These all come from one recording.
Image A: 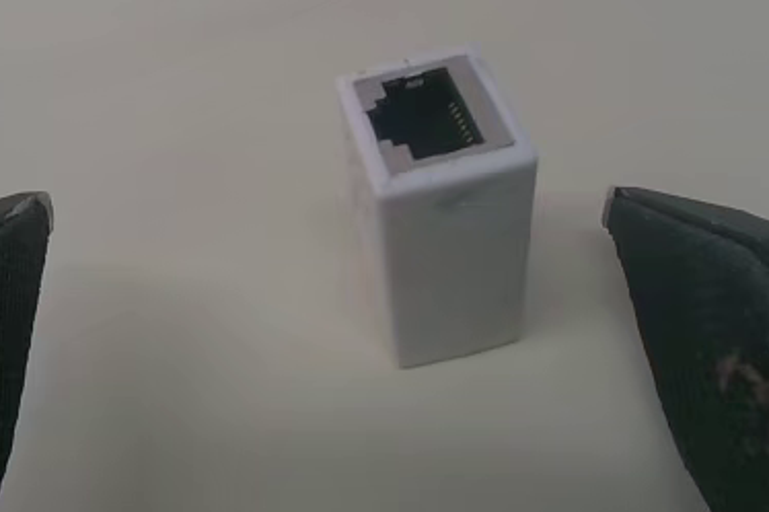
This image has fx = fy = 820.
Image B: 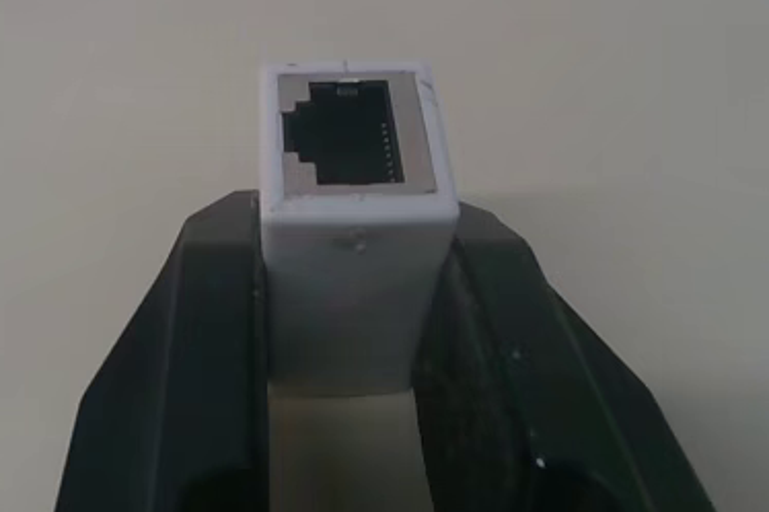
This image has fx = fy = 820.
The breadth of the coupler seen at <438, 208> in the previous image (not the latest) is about 2 cm.
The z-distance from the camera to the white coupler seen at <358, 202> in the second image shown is 7 cm.
